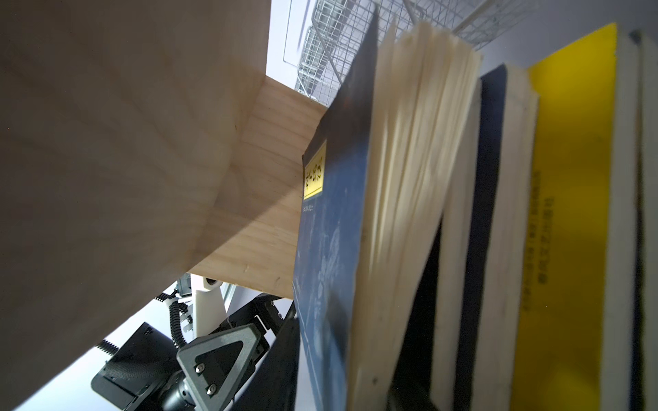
Q: Which way must you shift to be aligned with the book near (380, 154): left or right?
A: Right.
Q: State the up/down offset of the book near (380, 154) from the gripper's pointing line in the tool frame.
A: 7 cm up.
